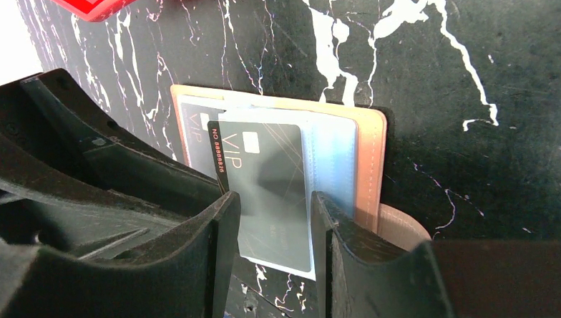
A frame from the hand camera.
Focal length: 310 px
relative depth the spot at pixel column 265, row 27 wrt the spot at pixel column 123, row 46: -11.7 centimetres
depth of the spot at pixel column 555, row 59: 8.0 centimetres
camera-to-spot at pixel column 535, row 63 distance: 8.3 centimetres
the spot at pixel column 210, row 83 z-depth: 19.3 centimetres
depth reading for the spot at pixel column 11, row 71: 50.7 centimetres
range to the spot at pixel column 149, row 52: 23.7 centimetres
